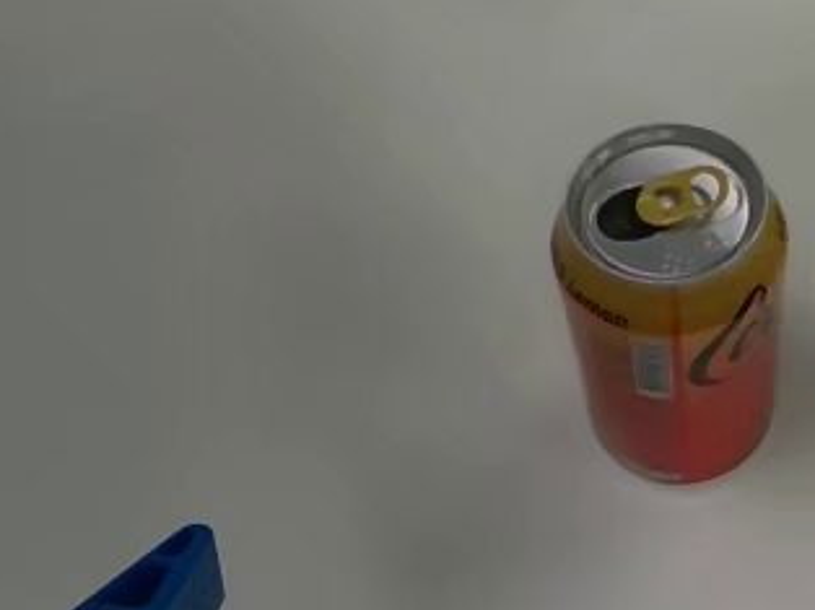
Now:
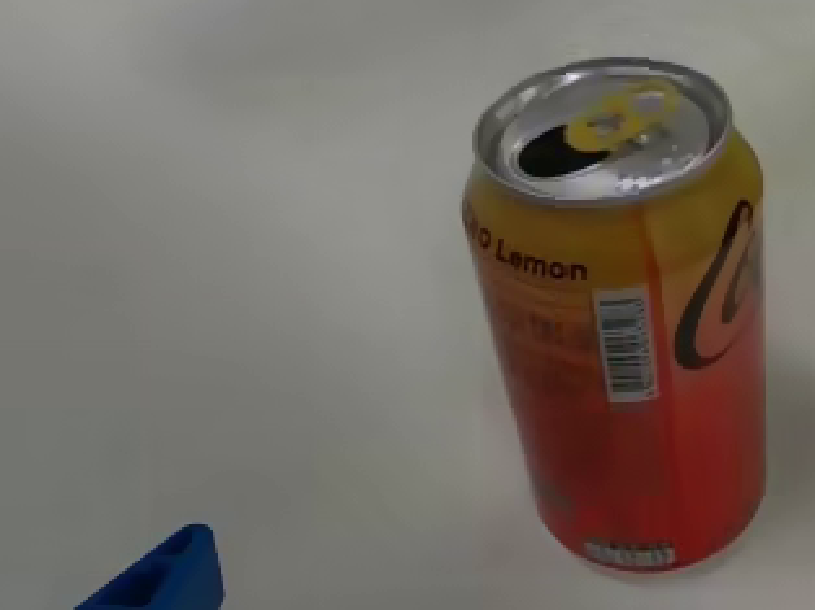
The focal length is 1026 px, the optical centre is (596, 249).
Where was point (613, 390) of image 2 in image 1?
[641, 388]
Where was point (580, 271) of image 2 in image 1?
[622, 321]
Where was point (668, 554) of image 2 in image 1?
[676, 476]
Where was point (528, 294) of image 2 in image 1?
[585, 320]
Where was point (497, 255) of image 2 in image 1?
[568, 288]
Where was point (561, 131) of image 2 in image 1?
[635, 194]
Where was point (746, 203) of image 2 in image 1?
[761, 287]
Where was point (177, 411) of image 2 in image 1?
[335, 258]
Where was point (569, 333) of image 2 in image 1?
[612, 351]
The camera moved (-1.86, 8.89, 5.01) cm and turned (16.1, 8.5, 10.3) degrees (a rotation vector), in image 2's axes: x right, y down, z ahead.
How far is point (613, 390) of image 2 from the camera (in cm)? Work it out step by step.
In image 1: (641, 388)
Lens distortion: small
Without the rotation = (641, 388) rotated by (-16.1, -8.5, -10.3) degrees = (539, 704)
Shift in y = 704 − 390 = 314 px
Pixels from centre = 704 − 249 = 455 px
Depth = (focal length × move down − pixels from centre × move ahead) / shift = (1026 × 8.89 − 455 × 5.01) / 314 = (9121.14 − 2279.55) / 314 = 6841.59 / 314 = 21.8 cm
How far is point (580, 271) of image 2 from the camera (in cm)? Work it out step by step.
In image 1: (622, 321)
Lens distortion: small
Without the rotation = (622, 321) rotated by (-16.1, -8.5, -10.3) degrees = (506, 633)
Shift in y = 633 − 271 = 362 px
Pixels from centre = 633 − 249 = 384 px
Depth = (focal length × move down − pixels from centre × move ahead) / shift = (1026 × 8.89 − 384 × 5.01) / 362 = (9121.14 − 1923.84) / 362 = 7197.3 / 362 = 19.9 cm
